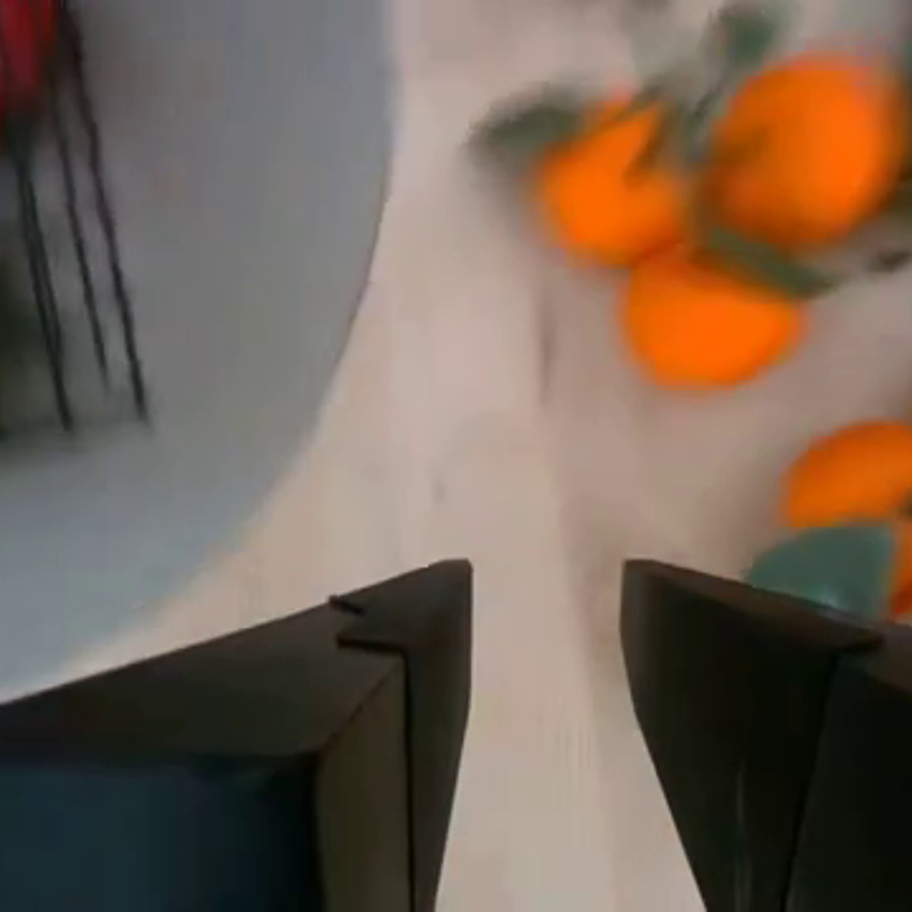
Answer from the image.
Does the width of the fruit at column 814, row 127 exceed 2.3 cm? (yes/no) yes
